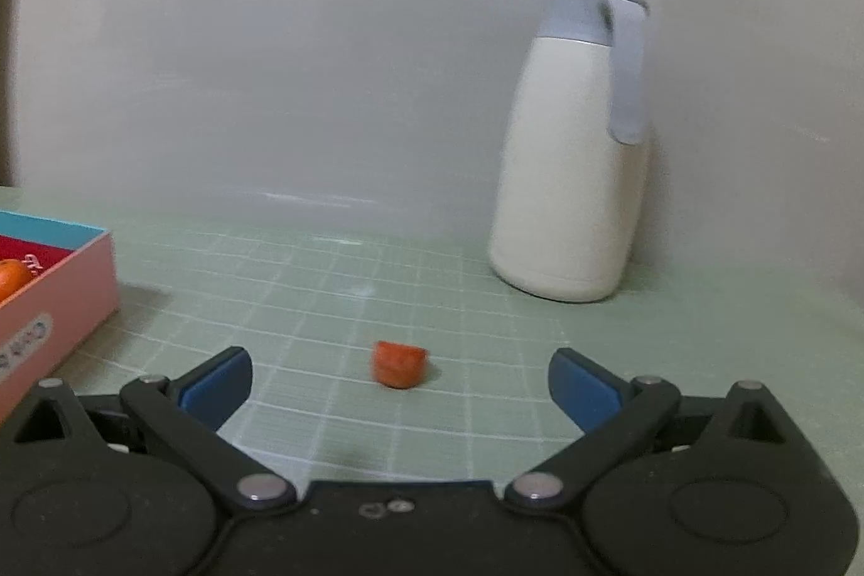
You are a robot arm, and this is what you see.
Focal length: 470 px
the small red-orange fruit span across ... 0.031 m
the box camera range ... 0.201 m
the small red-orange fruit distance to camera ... 0.243 m
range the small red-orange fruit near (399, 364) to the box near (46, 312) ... 0.200 m
